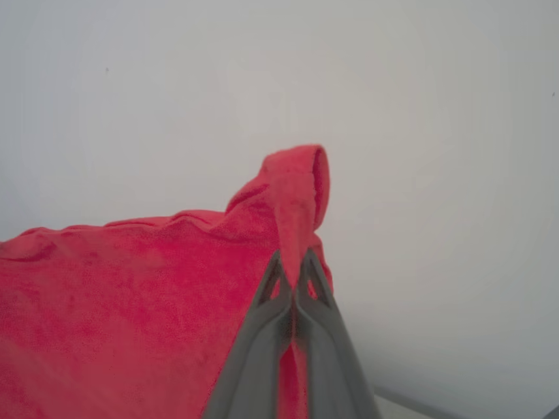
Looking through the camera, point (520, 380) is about 473 mm away.
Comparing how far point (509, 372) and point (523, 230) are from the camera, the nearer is point (523, 230).
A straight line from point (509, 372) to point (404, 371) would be 156 mm long.
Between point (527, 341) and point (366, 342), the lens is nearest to point (527, 341).
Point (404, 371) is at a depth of 549 mm.
